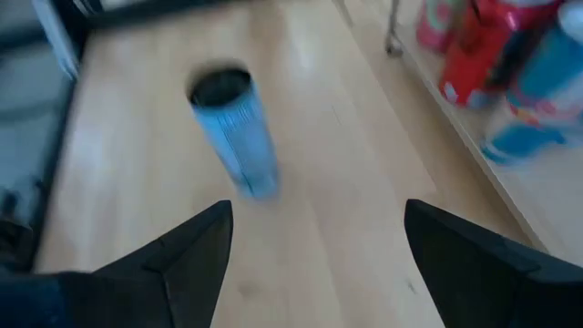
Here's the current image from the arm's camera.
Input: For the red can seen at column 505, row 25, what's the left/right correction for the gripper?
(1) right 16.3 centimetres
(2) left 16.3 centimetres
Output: 1
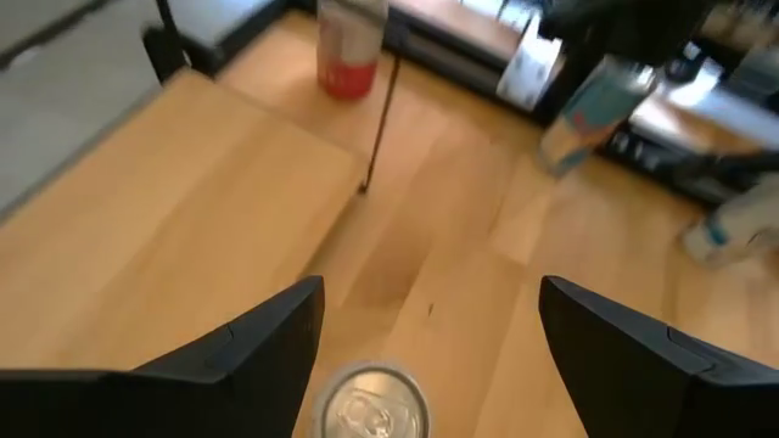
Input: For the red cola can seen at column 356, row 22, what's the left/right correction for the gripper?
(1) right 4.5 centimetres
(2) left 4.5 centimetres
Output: 2
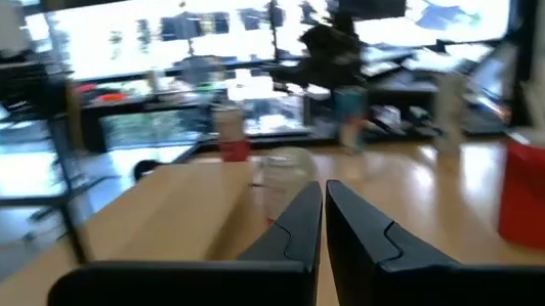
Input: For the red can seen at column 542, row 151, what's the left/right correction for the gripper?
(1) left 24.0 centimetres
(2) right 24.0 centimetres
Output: 2
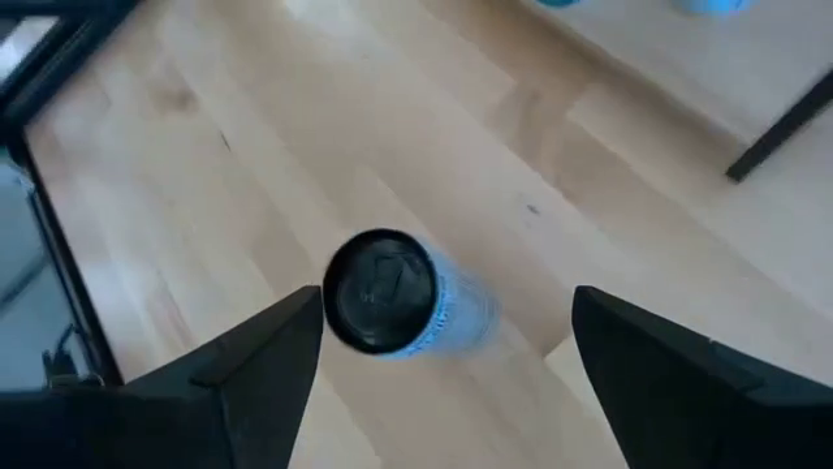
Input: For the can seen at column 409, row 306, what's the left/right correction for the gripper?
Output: Left 1.3 centimetres.
